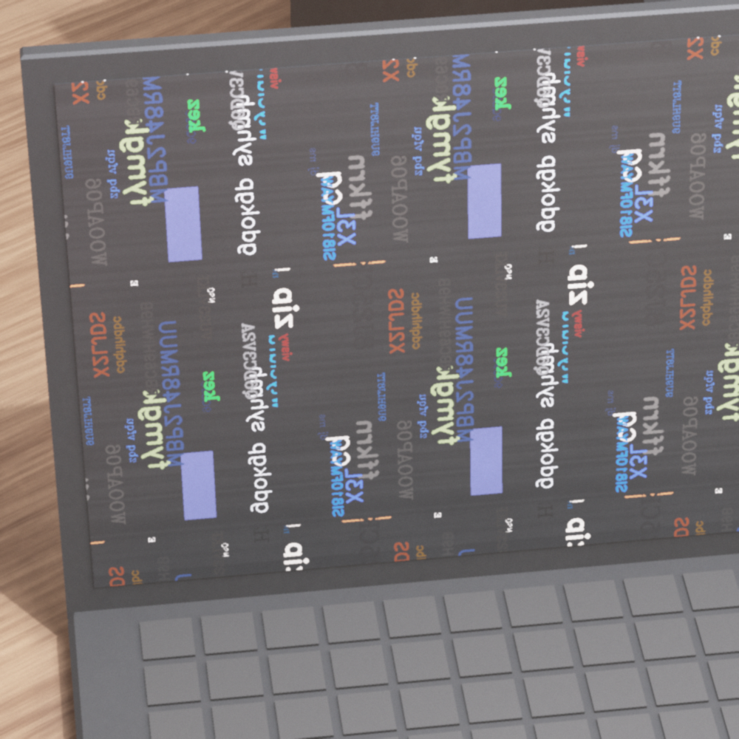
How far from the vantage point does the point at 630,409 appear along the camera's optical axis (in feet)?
3.141

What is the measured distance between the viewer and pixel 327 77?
0.891m

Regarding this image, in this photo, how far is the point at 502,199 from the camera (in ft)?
3.009

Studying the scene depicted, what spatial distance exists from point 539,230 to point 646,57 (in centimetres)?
6.2

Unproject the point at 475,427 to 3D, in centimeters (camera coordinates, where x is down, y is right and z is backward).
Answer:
(1.8, 3.2, -95.3)

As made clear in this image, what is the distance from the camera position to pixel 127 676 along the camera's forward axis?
37.31 inches

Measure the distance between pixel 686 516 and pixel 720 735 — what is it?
0.262ft

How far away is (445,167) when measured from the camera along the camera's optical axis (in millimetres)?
910

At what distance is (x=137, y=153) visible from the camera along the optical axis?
895mm

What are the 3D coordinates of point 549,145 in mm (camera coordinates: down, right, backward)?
(-66, 53, -911)

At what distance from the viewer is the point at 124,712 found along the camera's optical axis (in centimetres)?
93.7

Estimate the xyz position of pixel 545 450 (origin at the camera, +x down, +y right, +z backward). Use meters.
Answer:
(0.025, 0.054, -0.961)

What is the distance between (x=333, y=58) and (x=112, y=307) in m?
0.100

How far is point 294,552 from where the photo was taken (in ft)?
3.172

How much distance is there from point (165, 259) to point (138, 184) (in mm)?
26

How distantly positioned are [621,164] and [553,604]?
0.145 meters

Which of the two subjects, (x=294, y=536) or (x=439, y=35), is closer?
(x=439, y=35)

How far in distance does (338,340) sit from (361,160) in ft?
0.194

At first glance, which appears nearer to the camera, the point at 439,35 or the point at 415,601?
the point at 439,35

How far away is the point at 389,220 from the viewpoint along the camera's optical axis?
0.916 metres
